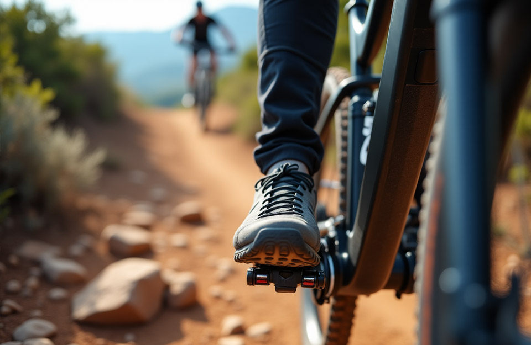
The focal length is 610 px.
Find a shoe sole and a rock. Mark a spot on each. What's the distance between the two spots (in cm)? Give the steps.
Shoe sole: pixel (278, 250), depth ≈ 89.7 cm
Rock: pixel (121, 294), depth ≈ 139.4 cm
Gap across the image ≈ 38.3 cm
Depth gap = 139.4 - 89.7 = 49.7 cm
Straight-line distance = sqrt(gap across the image^2 + depth gap^2) = sqrt(38.3^2 + 49.7^2) = 62.7 cm
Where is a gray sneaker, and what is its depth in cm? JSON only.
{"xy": [281, 221], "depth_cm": 91.0}
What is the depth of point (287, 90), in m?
1.016
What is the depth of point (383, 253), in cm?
97.7
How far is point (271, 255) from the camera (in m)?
0.903
